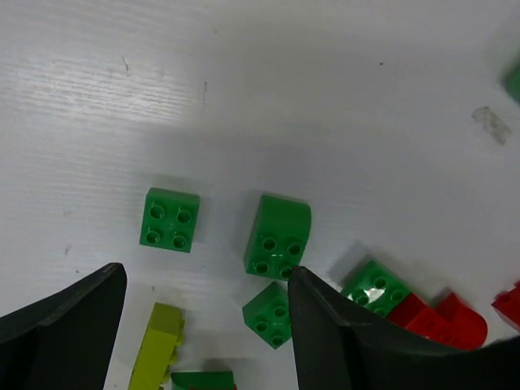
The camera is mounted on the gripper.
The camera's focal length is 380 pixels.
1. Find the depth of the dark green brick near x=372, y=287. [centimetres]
24.1
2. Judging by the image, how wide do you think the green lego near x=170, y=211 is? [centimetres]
3.1
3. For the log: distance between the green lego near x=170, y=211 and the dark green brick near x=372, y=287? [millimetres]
139
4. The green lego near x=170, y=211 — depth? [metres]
0.219
